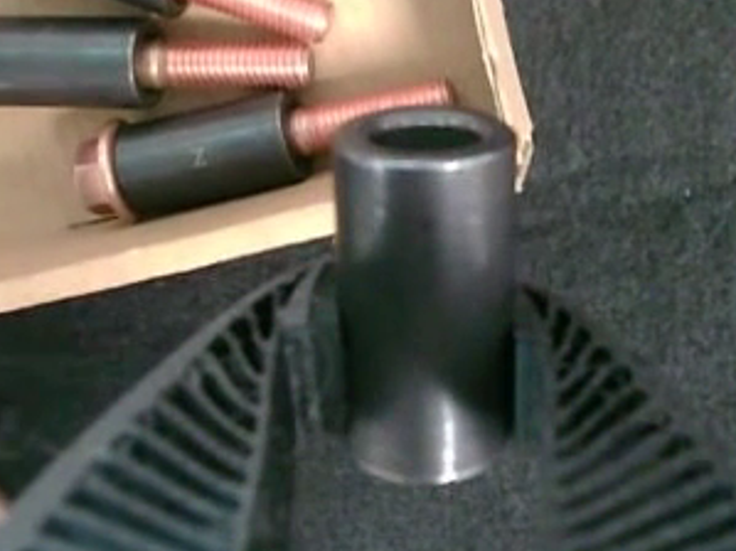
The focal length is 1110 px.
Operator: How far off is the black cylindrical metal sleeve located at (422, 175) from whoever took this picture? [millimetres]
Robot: ~114 millimetres
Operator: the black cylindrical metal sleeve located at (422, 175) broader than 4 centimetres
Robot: No
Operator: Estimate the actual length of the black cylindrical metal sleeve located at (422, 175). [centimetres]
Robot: ~4.3 centimetres
